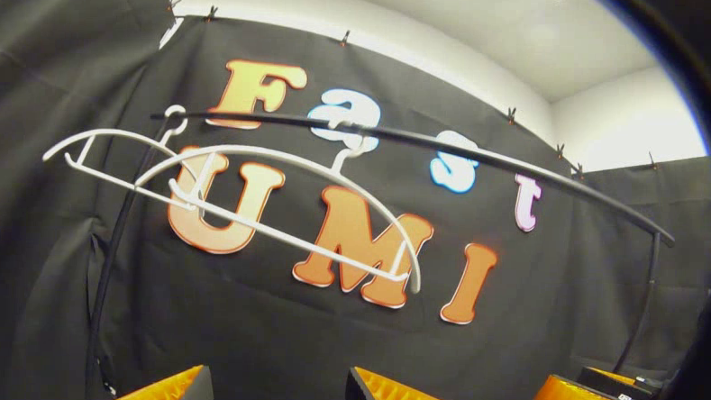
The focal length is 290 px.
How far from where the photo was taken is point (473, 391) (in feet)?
2.319

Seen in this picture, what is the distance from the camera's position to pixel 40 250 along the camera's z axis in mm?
373

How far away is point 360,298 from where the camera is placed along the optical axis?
2.292 ft

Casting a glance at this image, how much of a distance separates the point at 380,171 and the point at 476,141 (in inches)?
15.01

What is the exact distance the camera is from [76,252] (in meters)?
0.505

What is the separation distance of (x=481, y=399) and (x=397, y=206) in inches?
31.62

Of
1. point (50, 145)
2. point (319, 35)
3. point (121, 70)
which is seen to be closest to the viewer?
point (50, 145)

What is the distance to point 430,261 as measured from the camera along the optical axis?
769 mm

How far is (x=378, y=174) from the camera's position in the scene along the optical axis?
0.772 m

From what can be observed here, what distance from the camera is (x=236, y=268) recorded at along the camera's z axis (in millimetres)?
662

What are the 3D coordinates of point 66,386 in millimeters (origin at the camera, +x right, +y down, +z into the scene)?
(-819, 617, 327)

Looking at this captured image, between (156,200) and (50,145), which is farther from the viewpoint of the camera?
(156,200)

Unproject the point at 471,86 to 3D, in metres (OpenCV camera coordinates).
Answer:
(0.489, -0.520, 1.010)

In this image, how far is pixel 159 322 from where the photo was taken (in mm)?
605

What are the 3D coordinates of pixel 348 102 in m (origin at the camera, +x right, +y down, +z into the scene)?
(-0.007, -0.324, 0.802)

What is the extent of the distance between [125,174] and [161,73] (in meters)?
0.412

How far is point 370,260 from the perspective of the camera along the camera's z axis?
71.1cm

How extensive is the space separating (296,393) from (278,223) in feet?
1.803

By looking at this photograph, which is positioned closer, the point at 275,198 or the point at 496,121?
the point at 275,198

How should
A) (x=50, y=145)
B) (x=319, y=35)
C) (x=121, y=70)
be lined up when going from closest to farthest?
(x=50, y=145) → (x=121, y=70) → (x=319, y=35)

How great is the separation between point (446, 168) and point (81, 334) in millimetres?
1258

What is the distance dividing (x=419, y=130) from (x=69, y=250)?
3.587ft
